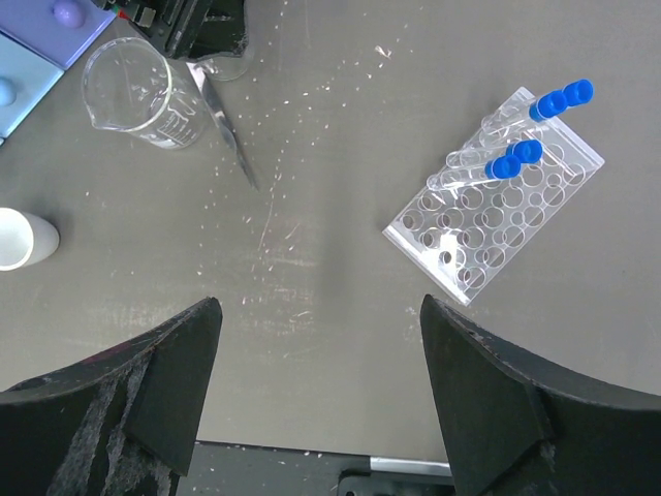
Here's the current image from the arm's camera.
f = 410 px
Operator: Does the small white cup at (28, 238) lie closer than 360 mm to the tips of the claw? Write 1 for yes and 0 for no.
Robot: 1
